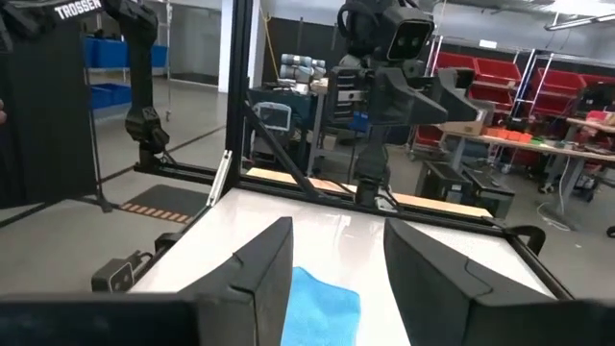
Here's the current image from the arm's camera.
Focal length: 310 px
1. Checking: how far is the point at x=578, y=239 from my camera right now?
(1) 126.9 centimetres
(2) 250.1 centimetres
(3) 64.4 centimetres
2
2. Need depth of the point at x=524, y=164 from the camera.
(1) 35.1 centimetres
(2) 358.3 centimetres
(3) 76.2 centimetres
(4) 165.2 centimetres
2
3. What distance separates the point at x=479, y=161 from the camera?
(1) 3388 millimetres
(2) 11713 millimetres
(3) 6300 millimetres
1
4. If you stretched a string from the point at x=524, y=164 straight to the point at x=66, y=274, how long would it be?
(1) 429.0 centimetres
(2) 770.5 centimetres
1
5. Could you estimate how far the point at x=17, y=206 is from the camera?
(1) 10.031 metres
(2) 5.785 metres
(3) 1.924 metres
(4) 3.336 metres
3
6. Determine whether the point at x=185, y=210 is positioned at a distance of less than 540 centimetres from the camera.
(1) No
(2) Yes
2
